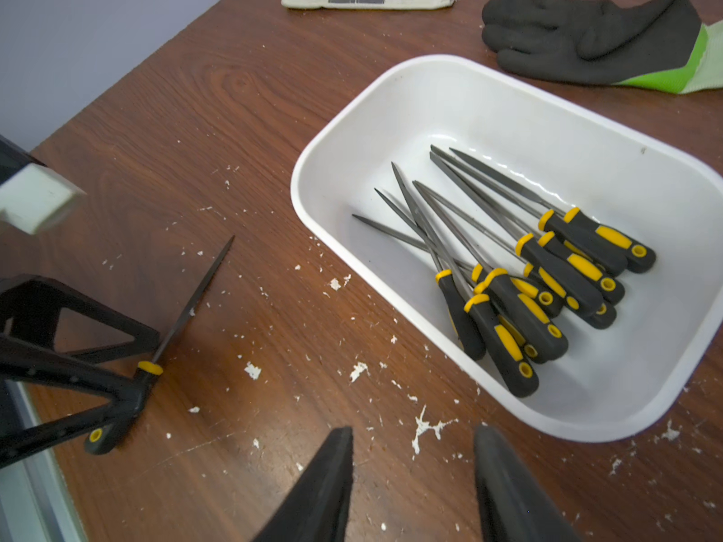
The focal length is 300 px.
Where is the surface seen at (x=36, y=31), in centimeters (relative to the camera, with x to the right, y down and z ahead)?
(-42.9, -29.8, 46.7)

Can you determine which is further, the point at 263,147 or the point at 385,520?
the point at 263,147

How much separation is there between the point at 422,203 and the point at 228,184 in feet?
0.715

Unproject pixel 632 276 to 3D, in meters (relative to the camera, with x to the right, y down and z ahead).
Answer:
(0.181, 0.003, 0.182)

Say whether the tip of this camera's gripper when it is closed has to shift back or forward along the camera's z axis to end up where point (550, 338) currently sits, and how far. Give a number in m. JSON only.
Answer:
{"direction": "forward", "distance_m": 0.066}

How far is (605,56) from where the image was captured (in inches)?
10.00

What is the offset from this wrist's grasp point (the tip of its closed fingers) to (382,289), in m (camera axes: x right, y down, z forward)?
(0.001, -0.041, 0.076)

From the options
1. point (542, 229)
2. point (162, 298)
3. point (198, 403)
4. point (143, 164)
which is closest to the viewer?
point (542, 229)

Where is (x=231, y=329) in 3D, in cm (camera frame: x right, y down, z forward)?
(-10.8, 4.6, 27.3)

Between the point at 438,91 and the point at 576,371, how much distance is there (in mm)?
217

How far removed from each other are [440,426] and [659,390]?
11.8 cm

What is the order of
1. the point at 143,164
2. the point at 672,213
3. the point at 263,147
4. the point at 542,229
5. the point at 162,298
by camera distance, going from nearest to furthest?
the point at 672,213 → the point at 542,229 → the point at 162,298 → the point at 263,147 → the point at 143,164

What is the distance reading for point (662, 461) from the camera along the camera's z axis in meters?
0.151

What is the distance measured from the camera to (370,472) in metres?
0.197

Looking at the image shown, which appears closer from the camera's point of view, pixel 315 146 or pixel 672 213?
pixel 672 213

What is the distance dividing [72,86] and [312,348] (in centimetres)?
56.6

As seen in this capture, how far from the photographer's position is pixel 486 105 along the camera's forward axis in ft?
0.723

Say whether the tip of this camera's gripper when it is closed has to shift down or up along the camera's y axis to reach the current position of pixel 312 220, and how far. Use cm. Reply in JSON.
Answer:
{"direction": "up", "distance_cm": 8.2}

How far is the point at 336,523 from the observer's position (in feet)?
0.295

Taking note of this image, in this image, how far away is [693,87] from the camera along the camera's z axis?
8.81 inches

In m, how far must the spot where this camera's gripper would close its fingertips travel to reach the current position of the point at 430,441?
0.116

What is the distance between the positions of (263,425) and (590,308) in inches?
9.12

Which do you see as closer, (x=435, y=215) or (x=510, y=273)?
(x=510, y=273)

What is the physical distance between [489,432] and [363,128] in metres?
0.233

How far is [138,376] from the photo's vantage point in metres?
0.267

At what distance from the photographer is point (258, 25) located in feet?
1.581

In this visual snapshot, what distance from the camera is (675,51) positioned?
0.231 meters
